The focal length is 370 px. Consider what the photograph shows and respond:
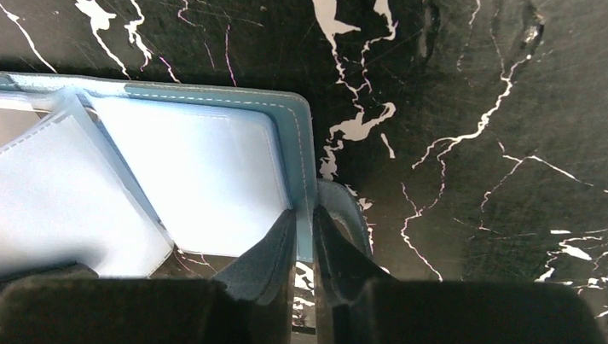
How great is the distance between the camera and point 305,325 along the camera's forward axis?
0.904 feet

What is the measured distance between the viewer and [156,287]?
34mm

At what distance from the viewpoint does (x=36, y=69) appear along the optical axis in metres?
0.12

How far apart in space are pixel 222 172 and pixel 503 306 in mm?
113

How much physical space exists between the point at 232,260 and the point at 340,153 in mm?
53

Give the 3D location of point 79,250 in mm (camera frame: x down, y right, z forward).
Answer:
(31, -88, 145)

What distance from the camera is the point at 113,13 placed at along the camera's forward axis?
10.0 cm

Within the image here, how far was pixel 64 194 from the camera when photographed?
5.16 inches

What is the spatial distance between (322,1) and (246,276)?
0.07 m

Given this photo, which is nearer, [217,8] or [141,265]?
[217,8]

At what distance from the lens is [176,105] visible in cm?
11.6

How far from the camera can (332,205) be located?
0.14m

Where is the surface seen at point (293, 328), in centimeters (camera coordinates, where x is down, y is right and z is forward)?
(12.1, -0.8, 28.8)

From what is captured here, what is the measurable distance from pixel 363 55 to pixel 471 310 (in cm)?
7.6

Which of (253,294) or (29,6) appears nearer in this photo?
(253,294)

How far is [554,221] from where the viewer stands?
0.423 feet

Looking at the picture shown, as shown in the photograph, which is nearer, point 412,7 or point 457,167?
point 412,7
